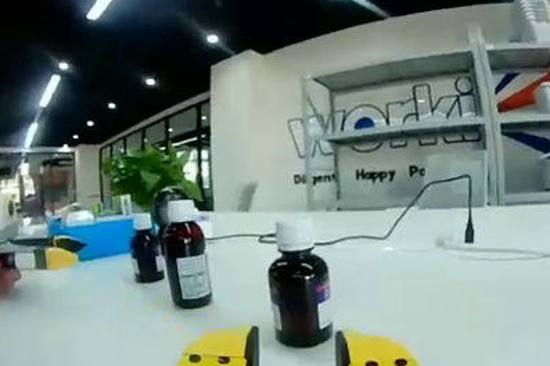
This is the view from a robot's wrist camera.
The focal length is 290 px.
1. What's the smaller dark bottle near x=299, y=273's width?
About 4 cm
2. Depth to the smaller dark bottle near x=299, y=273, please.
About 21 cm
